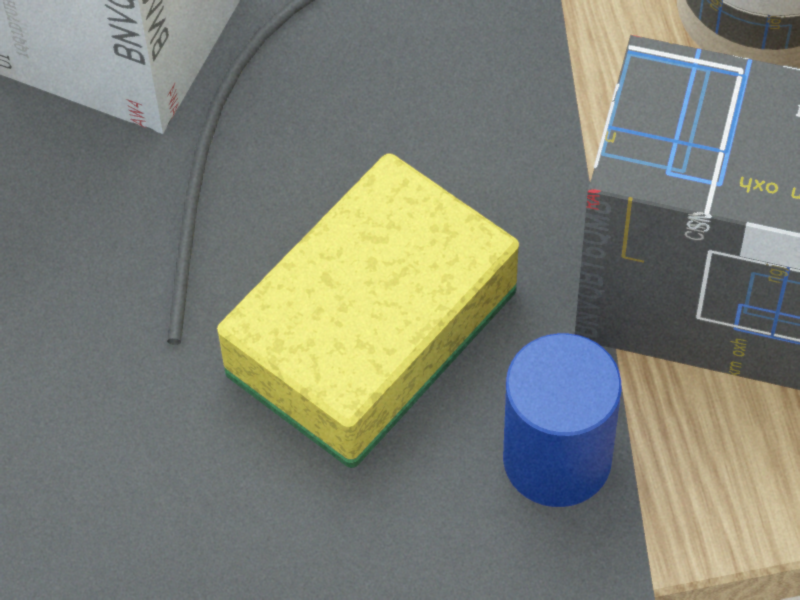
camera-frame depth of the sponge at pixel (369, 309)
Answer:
approximately 838 mm
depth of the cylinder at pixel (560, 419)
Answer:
approximately 792 mm
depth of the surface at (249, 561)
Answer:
approximately 831 mm
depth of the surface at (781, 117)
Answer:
approximately 795 mm
